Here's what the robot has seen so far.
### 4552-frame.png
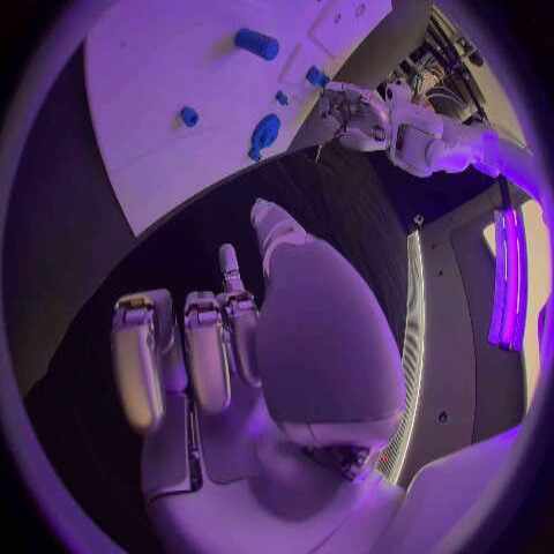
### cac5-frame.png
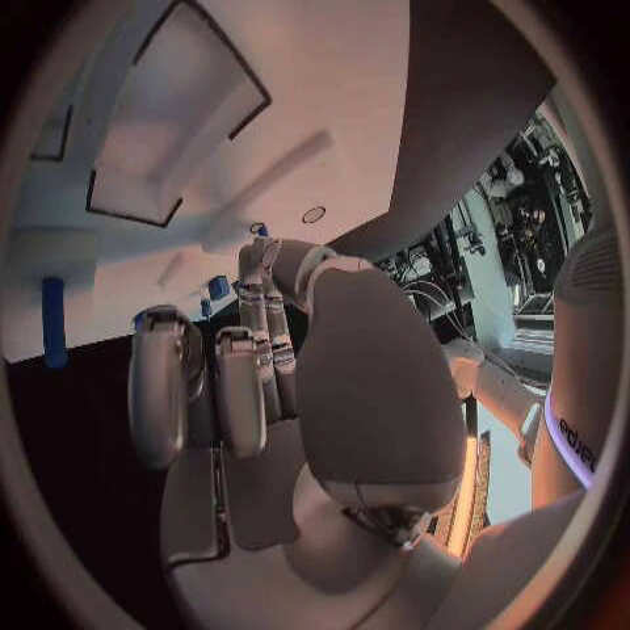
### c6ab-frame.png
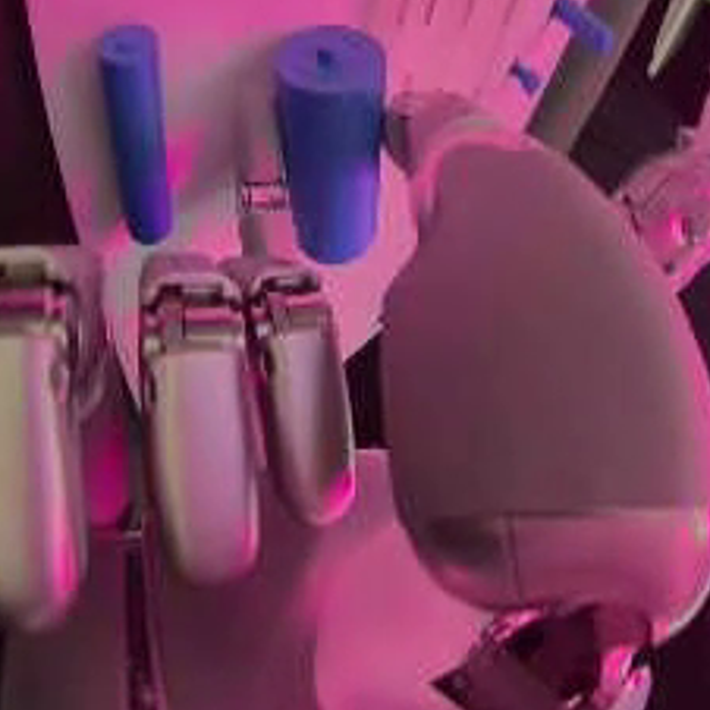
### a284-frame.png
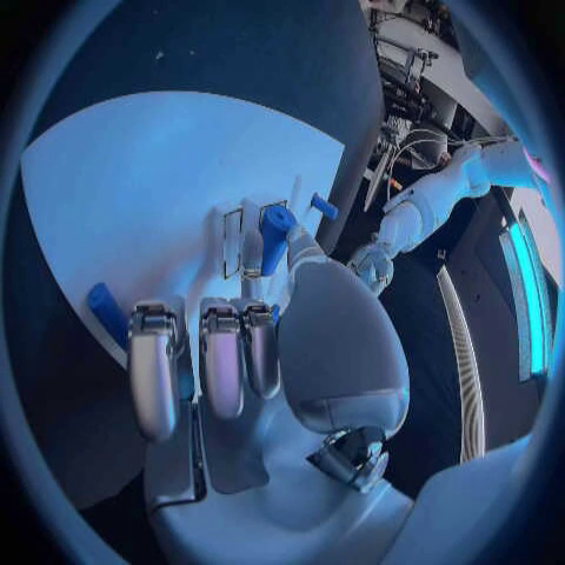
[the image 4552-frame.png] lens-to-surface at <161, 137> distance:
10.1cm
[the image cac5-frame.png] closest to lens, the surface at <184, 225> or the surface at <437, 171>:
the surface at <184, 225>
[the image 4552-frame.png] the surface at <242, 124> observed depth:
18.1cm
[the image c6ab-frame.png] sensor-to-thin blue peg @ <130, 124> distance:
8.1cm
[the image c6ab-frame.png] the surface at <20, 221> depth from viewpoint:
9.3cm
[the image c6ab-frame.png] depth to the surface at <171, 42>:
8.9cm
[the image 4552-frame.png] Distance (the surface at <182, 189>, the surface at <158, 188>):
4.8cm
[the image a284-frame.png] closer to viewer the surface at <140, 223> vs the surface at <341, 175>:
the surface at <140, 223>
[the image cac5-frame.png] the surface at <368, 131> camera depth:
8.3cm
